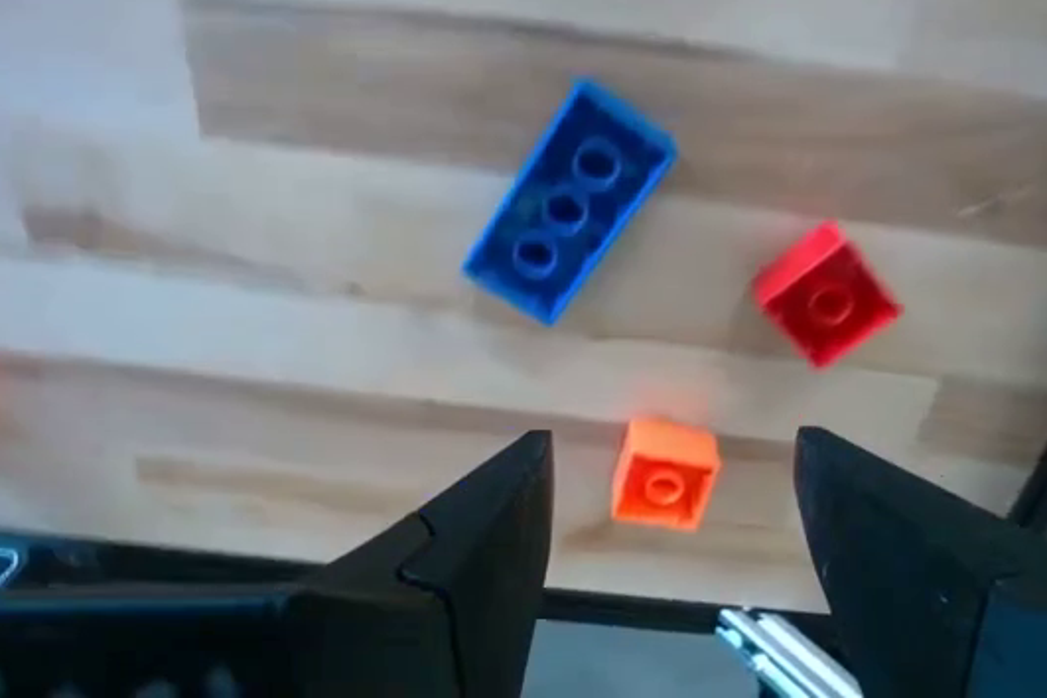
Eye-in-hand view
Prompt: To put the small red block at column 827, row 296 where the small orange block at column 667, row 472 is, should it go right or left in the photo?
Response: left

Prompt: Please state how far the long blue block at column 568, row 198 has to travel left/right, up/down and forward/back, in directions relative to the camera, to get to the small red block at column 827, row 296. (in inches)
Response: 3.0 inches right, 1.1 inches down and 0.4 inches forward

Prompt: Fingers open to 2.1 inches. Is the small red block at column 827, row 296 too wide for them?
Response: no

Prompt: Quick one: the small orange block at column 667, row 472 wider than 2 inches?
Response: no

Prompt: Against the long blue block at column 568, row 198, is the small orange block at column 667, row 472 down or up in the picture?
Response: down

